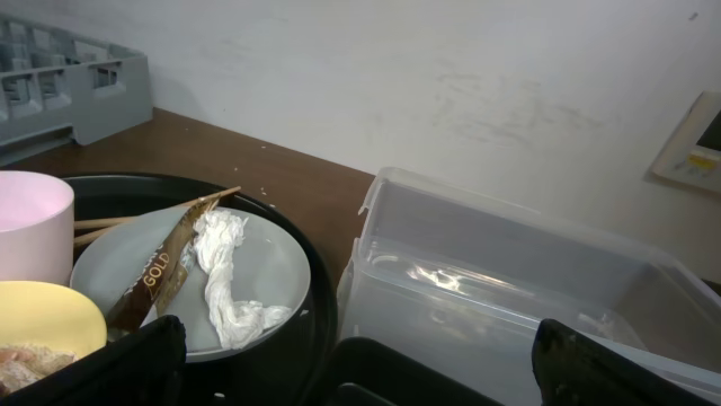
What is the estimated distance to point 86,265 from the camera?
0.923 ft

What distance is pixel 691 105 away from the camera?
1.587 feet

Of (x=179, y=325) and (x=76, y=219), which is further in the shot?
(x=76, y=219)

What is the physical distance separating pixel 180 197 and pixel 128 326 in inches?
7.67

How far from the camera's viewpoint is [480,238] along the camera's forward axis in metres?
0.412

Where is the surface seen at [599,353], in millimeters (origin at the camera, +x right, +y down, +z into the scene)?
(48, 30, 72)

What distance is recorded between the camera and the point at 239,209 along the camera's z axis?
419 mm

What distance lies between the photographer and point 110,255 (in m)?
0.304

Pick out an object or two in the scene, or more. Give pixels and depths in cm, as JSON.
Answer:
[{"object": "tub", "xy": [484, 305], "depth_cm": 23.6}, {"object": "white wrapper", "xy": [225, 281], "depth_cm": 32.6}, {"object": "plate", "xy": [276, 265], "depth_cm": 35.8}, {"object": "bowl", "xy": [46, 310], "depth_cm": 22.8}, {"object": "brown wrapper", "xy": [158, 271], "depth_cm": 28.6}]

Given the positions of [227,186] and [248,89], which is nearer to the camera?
[227,186]

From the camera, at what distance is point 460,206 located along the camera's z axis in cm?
39.7

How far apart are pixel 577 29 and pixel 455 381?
0.470 meters

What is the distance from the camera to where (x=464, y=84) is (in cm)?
53.6

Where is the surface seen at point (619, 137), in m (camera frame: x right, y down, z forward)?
(0.377, -0.093, 0.521)

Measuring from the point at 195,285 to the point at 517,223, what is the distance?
0.327m

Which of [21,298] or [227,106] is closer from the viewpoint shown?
[21,298]

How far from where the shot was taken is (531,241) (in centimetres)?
40.1

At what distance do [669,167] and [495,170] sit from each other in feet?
0.776
